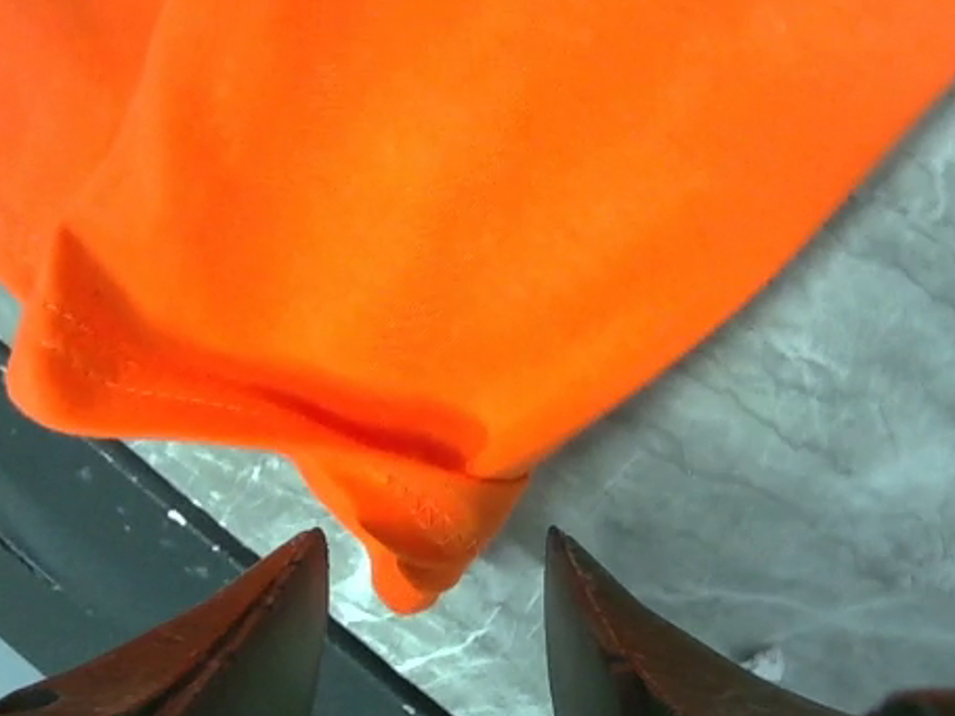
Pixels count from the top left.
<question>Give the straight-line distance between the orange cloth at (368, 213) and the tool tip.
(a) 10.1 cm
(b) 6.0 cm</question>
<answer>b</answer>
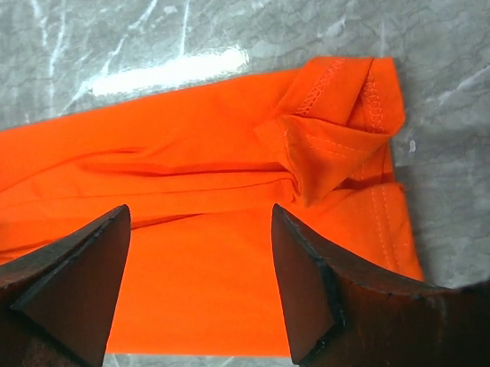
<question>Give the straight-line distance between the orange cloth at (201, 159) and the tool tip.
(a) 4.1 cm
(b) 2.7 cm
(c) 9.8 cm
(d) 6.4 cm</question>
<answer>c</answer>
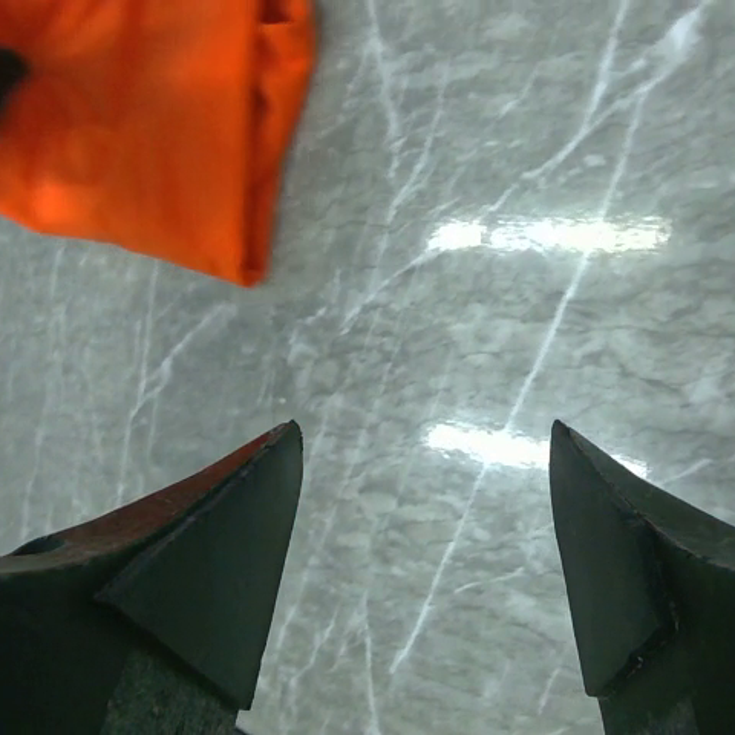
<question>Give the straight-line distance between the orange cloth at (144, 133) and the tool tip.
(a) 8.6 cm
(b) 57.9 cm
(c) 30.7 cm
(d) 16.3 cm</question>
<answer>c</answer>
